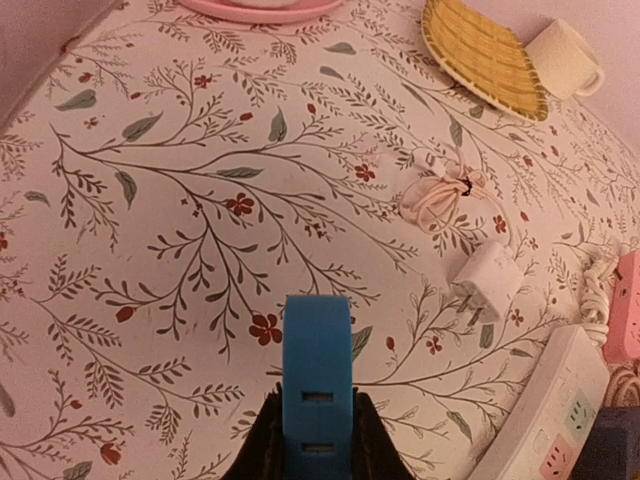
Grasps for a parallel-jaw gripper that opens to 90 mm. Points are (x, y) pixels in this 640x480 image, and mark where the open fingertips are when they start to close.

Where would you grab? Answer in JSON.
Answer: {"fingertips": [[451, 246], [507, 314]]}

